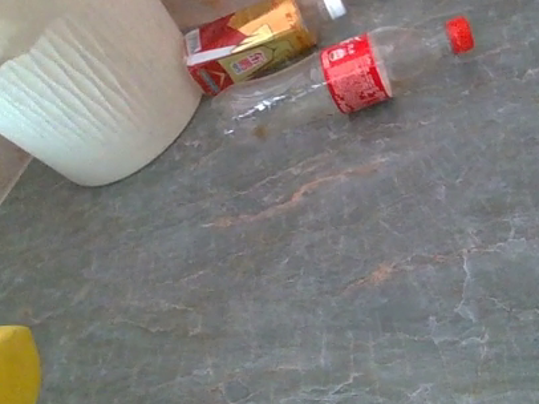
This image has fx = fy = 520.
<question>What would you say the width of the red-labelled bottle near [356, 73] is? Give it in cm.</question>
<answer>about 6.1 centimeters</answer>
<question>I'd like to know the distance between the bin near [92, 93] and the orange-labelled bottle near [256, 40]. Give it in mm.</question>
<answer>about 174 millimeters</answer>
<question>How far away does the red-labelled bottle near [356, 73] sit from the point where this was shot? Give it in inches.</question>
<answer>about 17.4 inches</answer>
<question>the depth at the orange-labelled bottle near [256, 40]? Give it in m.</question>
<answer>about 0.547 meters</answer>
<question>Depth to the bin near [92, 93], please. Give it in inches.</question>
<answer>about 19.9 inches</answer>
